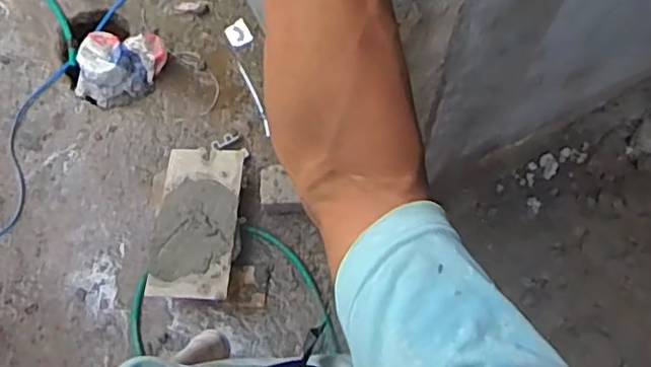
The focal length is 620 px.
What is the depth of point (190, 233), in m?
1.502
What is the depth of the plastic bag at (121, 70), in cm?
173.2
